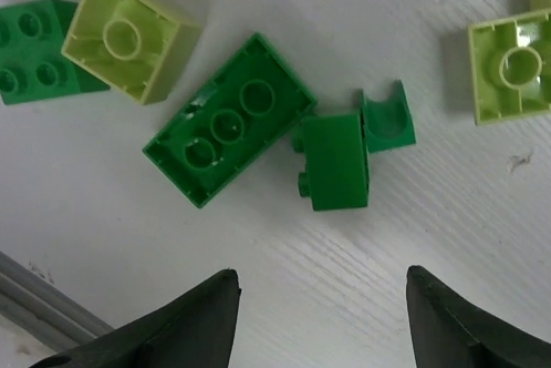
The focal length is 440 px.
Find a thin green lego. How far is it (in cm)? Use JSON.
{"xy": [21, 34], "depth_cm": 14.5}
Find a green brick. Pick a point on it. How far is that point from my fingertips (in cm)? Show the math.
Where the fingertips would meet: pixel (322, 277), depth ≈ 14.9 cm
Green brick: pixel (255, 98), depth ≈ 16.1 cm
Ahead = object depth − fingertip depth = 16.1 − 14.9 = 1.2 cm
Right of the fingertips ≈ -2.5 cm
Down from the fingertips ≈ -6.4 cm
Straight-line distance = √(ahead² + right² + down²) = √(1.2² + (-2.5)² + (-6.4)²) = 7.0 cm
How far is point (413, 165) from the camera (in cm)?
17.3
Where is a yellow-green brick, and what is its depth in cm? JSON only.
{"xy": [134, 42], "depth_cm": 14.7}
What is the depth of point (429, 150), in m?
0.171
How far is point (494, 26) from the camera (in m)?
0.134
